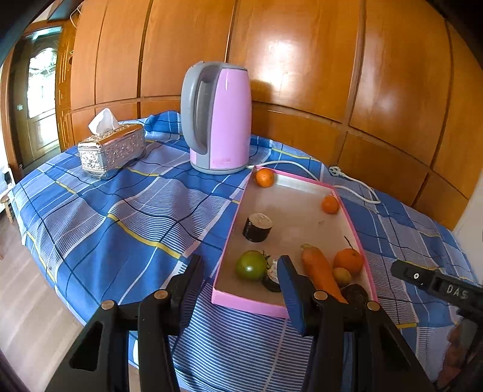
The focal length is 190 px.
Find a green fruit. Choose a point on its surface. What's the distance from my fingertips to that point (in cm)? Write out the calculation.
Where the fingertips would meet: at (238, 257), depth ≈ 13.1 cm
Green fruit: at (252, 265), depth ≈ 18.3 cm
Ahead = object depth - fingertip depth = 18.3 - 13.1 = 5.2 cm
Right of the fingertips ≈ 1.4 cm
Down from the fingertips ≈ 2.3 cm
Total distance = √(ahead² + right² + down²) = √(5.2² + 1.4² + 2.3²) = 5.9 cm
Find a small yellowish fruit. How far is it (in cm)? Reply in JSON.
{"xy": [341, 276], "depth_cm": 18.9}
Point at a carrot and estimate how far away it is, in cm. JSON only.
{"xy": [320, 271], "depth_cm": 19.1}
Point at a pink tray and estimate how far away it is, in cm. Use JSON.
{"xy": [297, 216], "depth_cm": 31.3}
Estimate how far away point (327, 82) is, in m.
0.392
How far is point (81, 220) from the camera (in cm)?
23.4
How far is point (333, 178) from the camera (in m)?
0.479
